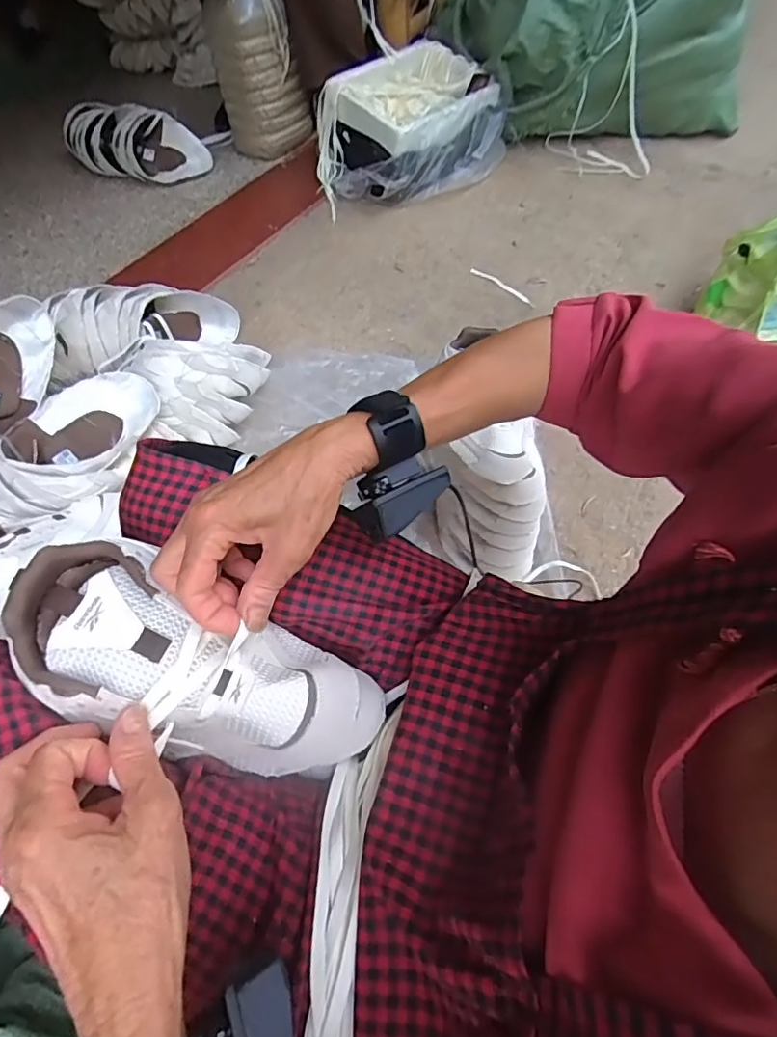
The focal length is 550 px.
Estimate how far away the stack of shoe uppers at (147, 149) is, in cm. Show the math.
Opposite edges: (62, 132), (213, 157)
Actual size ≈ 39.2 cm
Size in the image = √((213 − 62)² + (157 − 132)²) = 153 px
Distance from the camera = focal length × actual size ÷ size in the image = 550 × 39.2 ÷ 153 = 140.9 cm
